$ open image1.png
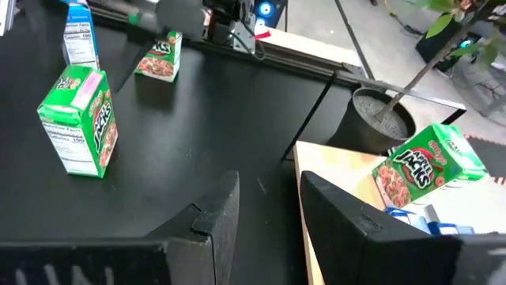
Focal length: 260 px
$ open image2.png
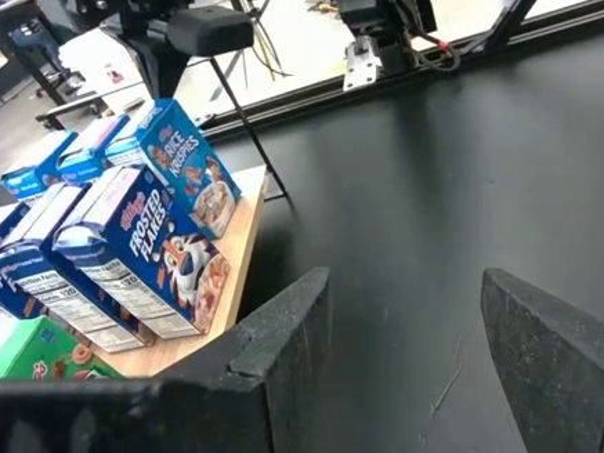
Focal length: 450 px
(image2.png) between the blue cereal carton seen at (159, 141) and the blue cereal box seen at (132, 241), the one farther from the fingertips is the blue cereal carton.
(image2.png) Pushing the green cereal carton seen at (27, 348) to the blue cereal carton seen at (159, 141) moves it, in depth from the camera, farther
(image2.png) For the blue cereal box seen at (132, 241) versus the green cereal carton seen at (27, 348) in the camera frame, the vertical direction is up.
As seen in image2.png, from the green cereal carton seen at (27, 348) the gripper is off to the right.
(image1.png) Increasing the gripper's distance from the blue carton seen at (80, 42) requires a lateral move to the right.
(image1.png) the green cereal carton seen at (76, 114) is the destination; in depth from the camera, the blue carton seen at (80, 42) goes closer
